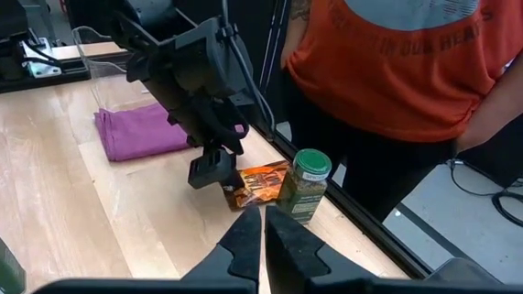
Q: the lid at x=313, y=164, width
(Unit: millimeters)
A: 44 millimeters
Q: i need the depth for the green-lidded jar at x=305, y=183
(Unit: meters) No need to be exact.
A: 0.36 meters
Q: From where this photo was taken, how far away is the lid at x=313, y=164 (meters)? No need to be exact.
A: 0.35 meters
